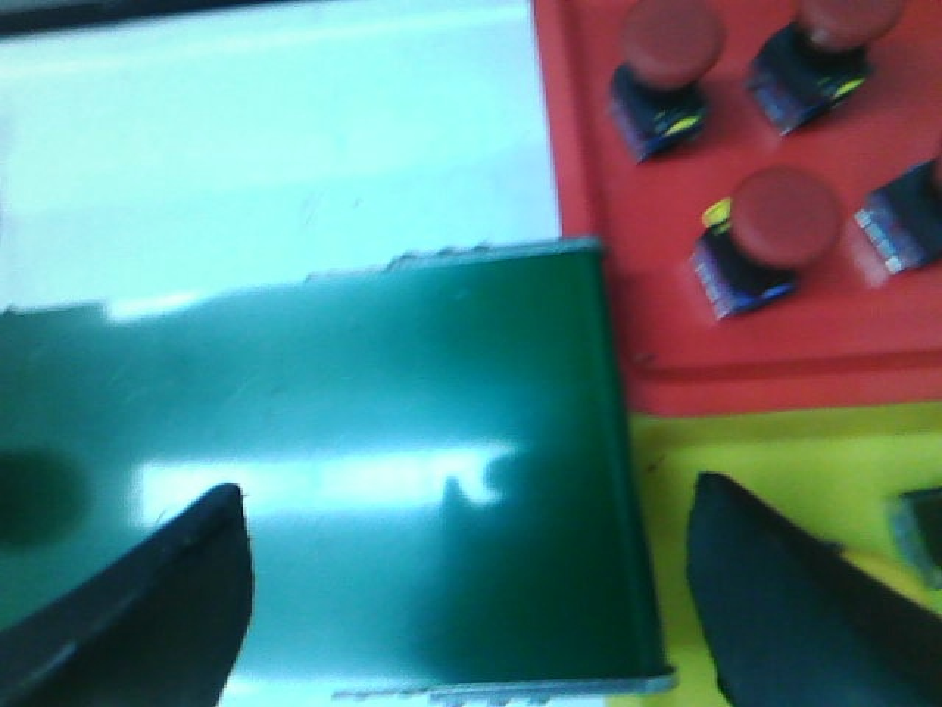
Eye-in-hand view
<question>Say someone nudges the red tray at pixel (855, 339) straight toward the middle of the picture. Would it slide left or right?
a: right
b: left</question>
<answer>b</answer>
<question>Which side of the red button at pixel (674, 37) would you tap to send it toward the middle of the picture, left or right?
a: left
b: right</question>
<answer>b</answer>
